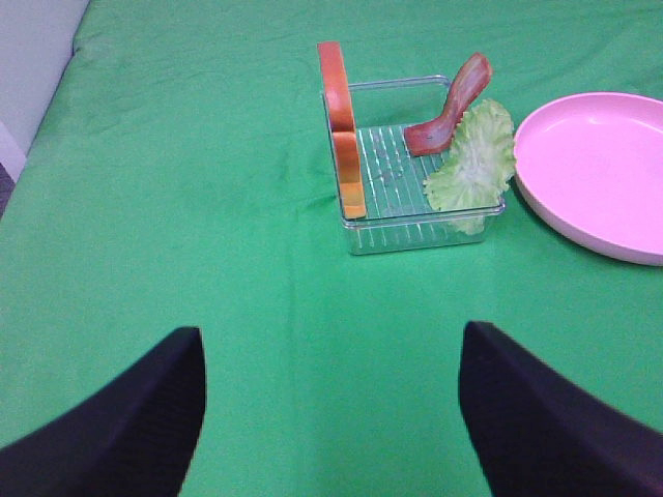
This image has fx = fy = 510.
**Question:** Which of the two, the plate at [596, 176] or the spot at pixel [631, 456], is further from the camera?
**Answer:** The plate at [596, 176] is farther.

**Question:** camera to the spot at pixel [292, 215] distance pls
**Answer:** Roughly 47.6 centimetres from the viewpoint.

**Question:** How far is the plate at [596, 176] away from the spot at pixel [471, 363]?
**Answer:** I'd say 44.4 centimetres.

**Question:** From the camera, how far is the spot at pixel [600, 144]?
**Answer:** The depth is 51.6 centimetres.

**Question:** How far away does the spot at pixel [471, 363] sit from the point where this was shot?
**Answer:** It's 11.1 centimetres away.

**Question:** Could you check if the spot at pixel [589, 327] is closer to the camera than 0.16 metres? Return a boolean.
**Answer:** False

